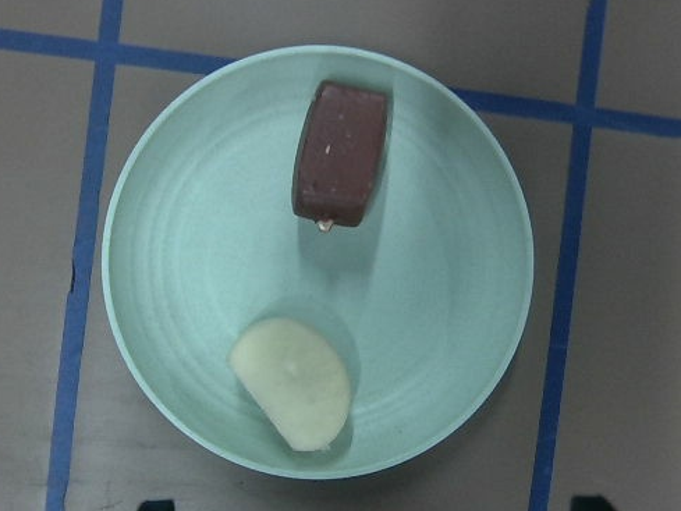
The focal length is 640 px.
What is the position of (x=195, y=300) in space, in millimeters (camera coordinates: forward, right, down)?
(312, -71, 22)

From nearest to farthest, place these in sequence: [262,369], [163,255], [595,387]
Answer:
[262,369] < [163,255] < [595,387]

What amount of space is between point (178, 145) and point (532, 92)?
0.583 ft

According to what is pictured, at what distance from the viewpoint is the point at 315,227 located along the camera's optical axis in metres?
0.318

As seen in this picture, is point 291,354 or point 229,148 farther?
point 229,148

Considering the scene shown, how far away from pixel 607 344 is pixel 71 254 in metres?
0.274

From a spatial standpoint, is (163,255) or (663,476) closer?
(163,255)

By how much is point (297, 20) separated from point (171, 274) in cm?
14.0

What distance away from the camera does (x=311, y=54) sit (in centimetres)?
29.6

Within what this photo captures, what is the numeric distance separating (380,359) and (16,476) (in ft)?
0.621

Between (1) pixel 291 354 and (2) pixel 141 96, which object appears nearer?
(1) pixel 291 354

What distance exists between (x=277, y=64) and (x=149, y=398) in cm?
16.3

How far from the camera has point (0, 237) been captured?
310 millimetres

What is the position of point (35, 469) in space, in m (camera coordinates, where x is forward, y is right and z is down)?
(0.310, -0.151, 0.106)

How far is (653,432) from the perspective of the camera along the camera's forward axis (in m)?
0.335

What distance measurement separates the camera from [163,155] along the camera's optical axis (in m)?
0.297

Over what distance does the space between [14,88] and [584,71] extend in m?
0.283

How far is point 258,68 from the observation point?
11.65 inches

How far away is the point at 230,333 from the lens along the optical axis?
31.4 centimetres

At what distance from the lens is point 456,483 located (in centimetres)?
32.7

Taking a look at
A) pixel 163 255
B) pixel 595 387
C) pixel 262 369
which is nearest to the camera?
pixel 262 369

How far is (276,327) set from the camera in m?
0.283

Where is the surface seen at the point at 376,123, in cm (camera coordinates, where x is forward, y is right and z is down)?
(27.8, 1.5, -5.6)
